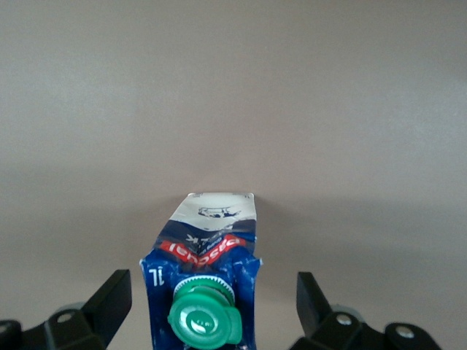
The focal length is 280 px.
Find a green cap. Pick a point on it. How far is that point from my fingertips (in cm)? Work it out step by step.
Where the fingertips would meet: at (216, 278), depth ~ 16.4 cm
Green cap: at (205, 320), depth ~ 13.2 cm
Ahead = object depth - fingertip depth = 13.2 - 16.4 = -3.2 cm
Right of the fingertips ~ -0.3 cm
Down from the fingertips ~ 0.8 cm
Total distance = sqrt(ahead**2 + right**2 + down**2) = sqrt((-3.2)**2 + (-0.3)**2 + 0.8**2) = 3.3 cm
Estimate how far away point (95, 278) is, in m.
0.330
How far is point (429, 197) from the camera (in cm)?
31.4
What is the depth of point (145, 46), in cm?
30.3
